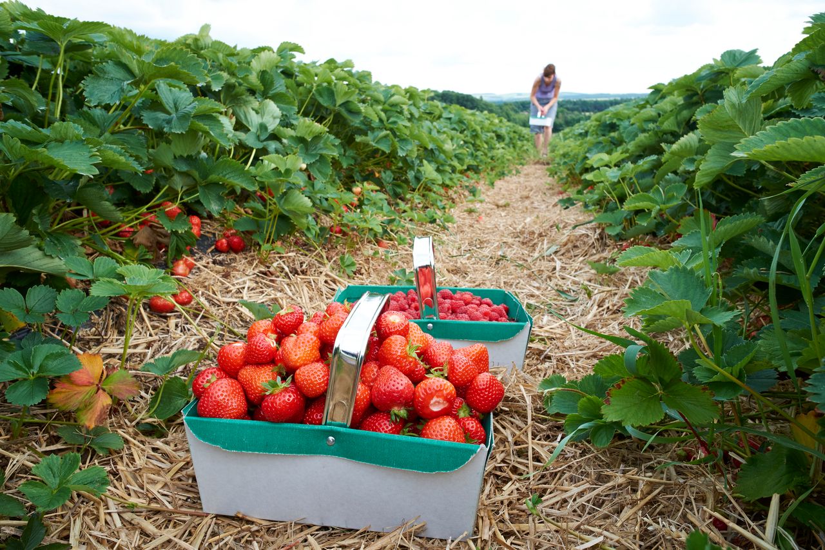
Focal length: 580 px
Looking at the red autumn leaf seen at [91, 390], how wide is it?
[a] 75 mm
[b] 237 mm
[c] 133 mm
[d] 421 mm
[a]
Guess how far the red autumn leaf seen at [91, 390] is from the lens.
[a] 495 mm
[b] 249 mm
[a]
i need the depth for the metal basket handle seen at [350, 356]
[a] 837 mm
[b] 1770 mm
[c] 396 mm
[c]
